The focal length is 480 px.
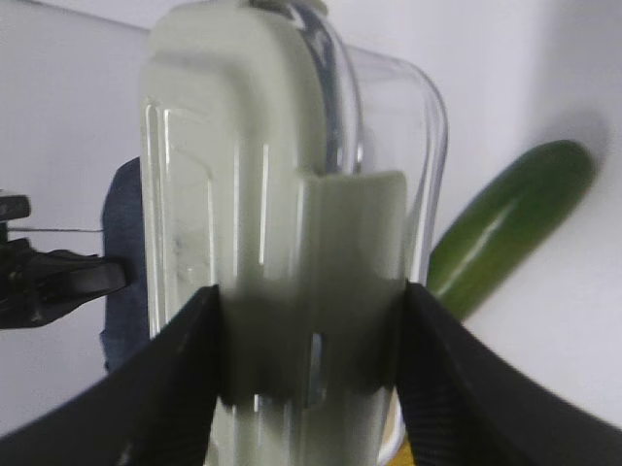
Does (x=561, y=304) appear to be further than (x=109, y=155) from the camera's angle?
No

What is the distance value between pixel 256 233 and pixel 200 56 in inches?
2.01

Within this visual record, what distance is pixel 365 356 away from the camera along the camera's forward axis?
111 mm

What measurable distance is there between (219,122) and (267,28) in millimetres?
25

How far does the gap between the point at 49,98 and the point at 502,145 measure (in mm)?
724

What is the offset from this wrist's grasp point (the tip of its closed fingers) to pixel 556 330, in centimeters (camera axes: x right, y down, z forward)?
(12.0, 3.1, 11.5)

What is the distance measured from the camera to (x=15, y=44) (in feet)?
2.394

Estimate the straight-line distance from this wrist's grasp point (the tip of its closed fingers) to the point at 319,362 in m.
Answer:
0.016

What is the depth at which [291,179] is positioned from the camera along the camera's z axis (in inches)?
3.94

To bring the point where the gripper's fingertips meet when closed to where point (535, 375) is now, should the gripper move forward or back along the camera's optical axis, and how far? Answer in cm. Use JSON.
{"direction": "forward", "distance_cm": 12.4}

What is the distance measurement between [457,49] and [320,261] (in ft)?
0.933

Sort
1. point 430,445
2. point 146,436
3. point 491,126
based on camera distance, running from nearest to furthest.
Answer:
point 146,436, point 430,445, point 491,126

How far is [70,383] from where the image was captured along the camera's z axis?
0.830m

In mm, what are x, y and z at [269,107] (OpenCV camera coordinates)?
(-9, -23, 103)

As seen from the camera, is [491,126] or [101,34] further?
[101,34]

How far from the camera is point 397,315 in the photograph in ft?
0.356

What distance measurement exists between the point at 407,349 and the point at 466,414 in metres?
0.033

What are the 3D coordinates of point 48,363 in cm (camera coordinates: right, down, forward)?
(-44.4, 24.8, 80.5)

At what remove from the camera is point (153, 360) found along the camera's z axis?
0.082 meters

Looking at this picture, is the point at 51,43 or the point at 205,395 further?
the point at 51,43

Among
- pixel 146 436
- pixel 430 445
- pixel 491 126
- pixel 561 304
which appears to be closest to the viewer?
pixel 146 436

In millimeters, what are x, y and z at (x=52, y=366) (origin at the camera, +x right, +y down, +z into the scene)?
(-438, 255, 809)

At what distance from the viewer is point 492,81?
307 millimetres

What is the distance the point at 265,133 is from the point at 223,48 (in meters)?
0.028

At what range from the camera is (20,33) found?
0.732m

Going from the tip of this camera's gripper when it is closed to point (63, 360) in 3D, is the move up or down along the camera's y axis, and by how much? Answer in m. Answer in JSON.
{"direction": "down", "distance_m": 0.222}

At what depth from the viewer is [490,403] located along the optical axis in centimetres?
6.9
